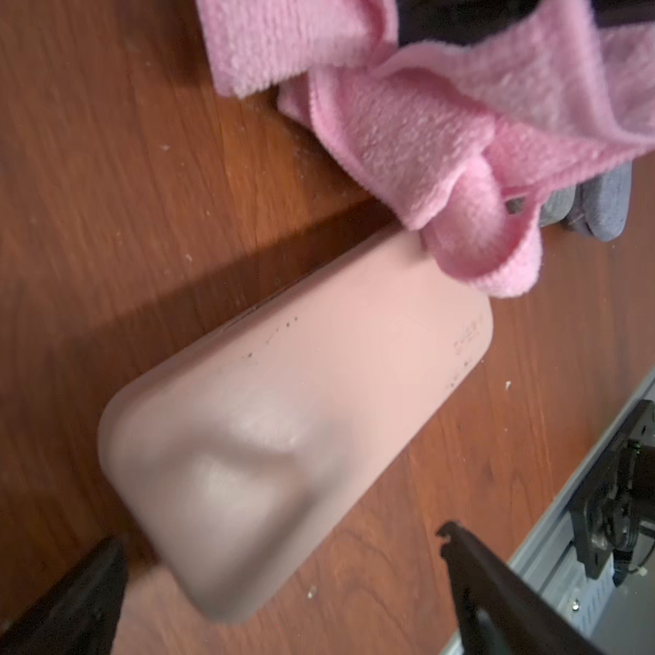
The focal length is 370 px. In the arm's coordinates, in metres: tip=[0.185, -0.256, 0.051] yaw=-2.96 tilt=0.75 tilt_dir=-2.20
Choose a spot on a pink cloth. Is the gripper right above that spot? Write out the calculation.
Pink cloth: pixel (456, 128)
Going straight down, the gripper lands at: (262, 513)
Gap right in the picture ≈ 0.035 m
Gap up in the picture ≈ 0.100 m
Picture right, in the arm's axes = (cos(yaw), sin(yaw)) = (cos(-2.96), sin(-2.96)) = (-0.984, -0.181)
Picture up, in the arm's axes = (-sin(yaw), cos(yaw)) = (0.181, -0.984)
Move = gap right · picture right + gap up · picture up = 0.035 · (-0.984, -0.181) + 0.100 · (0.181, -0.984) = (-0.016, -0.105) m
Target = tip + move = (0.185, -0.256) + (-0.016, -0.105) = (0.169, -0.361) m
Length of the move = √((-0.016)² + (-0.105)²) = 0.106 m
Lined up (within 0.02 m)? 0.106 ≥ 0.02, so no
